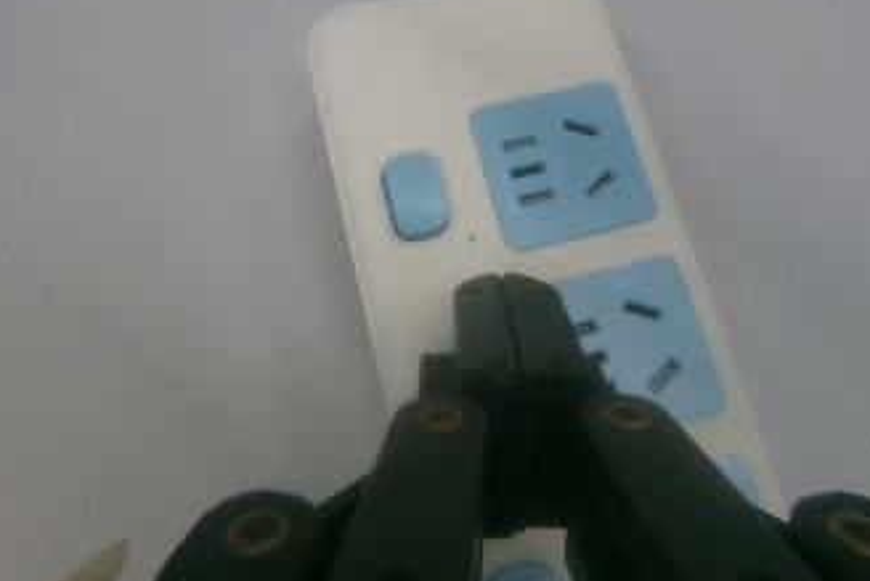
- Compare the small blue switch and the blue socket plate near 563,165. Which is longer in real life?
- The blue socket plate
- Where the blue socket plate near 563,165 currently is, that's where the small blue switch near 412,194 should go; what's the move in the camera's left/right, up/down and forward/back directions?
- Right 3.2 centimetres, up 0.7 centimetres, forward 0.4 centimetres
